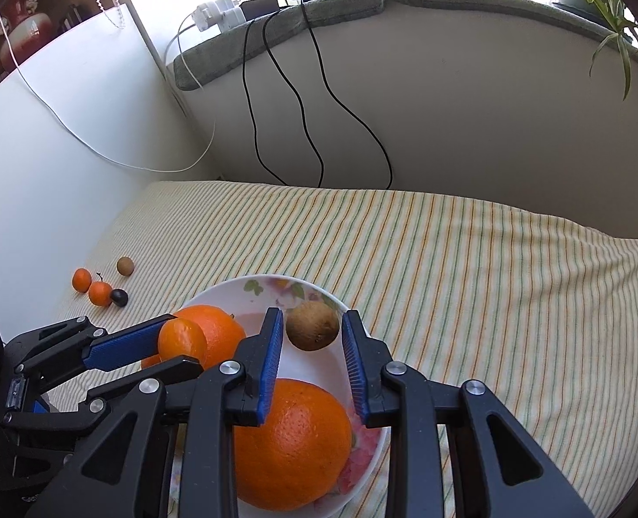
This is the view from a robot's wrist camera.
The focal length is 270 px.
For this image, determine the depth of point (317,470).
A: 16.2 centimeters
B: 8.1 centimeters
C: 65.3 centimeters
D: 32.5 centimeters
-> B
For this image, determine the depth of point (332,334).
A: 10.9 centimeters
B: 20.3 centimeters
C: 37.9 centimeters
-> A
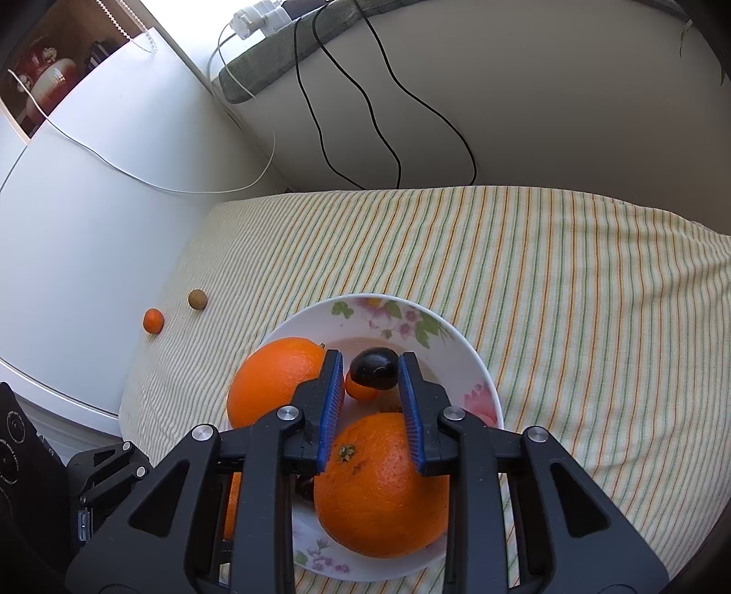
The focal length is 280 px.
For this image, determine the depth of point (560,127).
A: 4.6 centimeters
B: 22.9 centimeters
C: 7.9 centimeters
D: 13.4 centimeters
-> B
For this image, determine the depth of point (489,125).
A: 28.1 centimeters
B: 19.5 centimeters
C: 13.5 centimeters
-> A
